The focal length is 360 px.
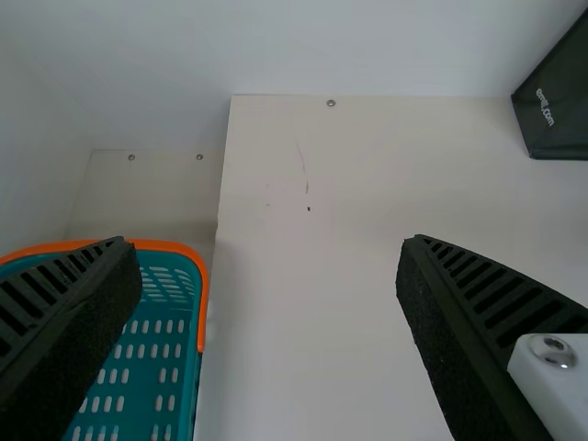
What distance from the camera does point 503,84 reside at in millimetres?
587

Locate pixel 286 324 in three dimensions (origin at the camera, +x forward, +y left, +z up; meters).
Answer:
(0.420, 0.009, -0.129)

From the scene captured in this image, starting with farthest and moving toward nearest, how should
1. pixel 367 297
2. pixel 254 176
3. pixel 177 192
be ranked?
pixel 177 192
pixel 254 176
pixel 367 297

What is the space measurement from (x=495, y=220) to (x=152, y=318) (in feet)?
1.642

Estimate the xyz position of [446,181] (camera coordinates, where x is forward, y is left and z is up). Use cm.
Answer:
(52.0, -22.1, 4.9)

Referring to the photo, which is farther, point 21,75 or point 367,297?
point 21,75

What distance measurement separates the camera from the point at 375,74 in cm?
56.7

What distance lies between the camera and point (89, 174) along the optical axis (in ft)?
2.295

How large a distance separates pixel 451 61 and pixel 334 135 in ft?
0.695

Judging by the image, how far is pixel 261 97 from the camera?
0.595m

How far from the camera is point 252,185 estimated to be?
0.512m

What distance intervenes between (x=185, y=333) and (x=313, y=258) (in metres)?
0.214

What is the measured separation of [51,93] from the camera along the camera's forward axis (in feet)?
1.958

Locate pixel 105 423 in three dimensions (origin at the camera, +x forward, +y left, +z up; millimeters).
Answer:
(440, 234, -259)

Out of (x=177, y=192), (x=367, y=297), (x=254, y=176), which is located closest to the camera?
(x=367, y=297)

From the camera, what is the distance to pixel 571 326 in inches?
2.84

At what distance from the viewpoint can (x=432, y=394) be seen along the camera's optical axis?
38.6cm

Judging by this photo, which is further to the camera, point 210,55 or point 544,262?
point 210,55

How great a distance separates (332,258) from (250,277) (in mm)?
106

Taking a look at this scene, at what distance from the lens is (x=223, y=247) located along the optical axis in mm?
466

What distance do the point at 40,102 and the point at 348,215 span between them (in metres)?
0.536

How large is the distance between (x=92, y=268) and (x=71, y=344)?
0.074ft

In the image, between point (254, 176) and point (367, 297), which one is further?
point (254, 176)
